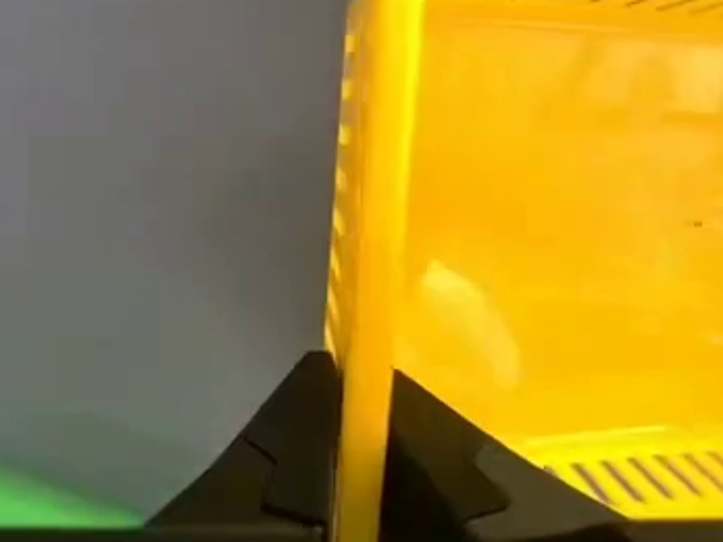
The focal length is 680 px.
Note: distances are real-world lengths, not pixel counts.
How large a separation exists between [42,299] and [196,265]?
0.04 m

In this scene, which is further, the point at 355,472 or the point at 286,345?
the point at 286,345

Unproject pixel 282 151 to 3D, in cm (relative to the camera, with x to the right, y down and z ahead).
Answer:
(-1.7, -2.6, 14.4)

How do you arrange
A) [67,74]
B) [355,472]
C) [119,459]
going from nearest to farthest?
[355,472] < [67,74] < [119,459]

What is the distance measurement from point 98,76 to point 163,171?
2.4 centimetres

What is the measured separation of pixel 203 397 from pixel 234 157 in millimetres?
56

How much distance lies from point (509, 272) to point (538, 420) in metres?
0.04

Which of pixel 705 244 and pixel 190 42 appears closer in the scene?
pixel 190 42

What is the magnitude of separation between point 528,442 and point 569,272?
1.69 inches

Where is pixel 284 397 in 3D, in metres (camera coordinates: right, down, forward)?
(-0.010, 0.016, 0.086)

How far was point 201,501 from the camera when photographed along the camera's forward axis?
0.195ft

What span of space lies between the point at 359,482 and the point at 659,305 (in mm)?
117

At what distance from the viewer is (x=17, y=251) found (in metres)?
0.14

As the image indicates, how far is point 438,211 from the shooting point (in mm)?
150

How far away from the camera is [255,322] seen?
15.2 cm

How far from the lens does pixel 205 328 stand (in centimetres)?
15.2

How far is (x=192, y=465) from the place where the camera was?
159 mm

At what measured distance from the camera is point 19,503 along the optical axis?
157 mm

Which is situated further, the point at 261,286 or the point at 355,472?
the point at 261,286

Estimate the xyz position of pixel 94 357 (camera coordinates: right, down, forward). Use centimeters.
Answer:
(-6.2, 2.0, 15.1)

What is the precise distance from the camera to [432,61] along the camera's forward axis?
0.14 metres

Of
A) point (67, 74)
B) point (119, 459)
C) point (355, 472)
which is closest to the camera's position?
point (355, 472)

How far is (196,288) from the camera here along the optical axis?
5.88 inches
